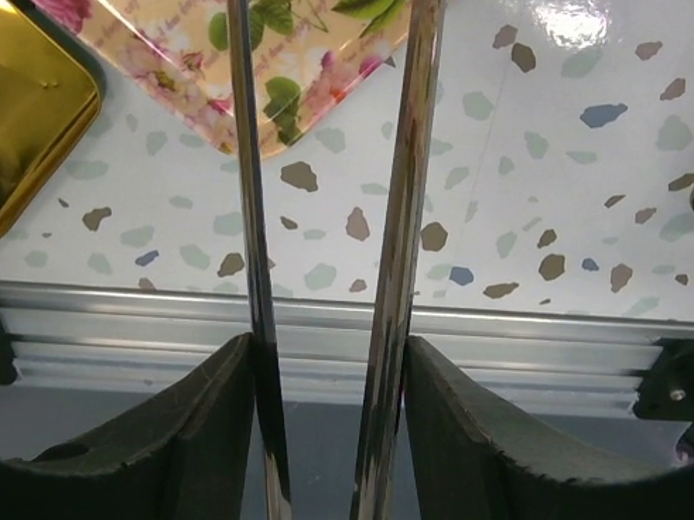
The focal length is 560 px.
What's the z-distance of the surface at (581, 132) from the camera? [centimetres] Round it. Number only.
26
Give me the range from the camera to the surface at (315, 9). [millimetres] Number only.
220
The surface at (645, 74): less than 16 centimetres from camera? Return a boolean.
false
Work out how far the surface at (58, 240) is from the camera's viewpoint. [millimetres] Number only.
294
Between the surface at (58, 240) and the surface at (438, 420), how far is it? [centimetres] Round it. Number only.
26
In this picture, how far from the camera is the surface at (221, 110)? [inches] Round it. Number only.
10
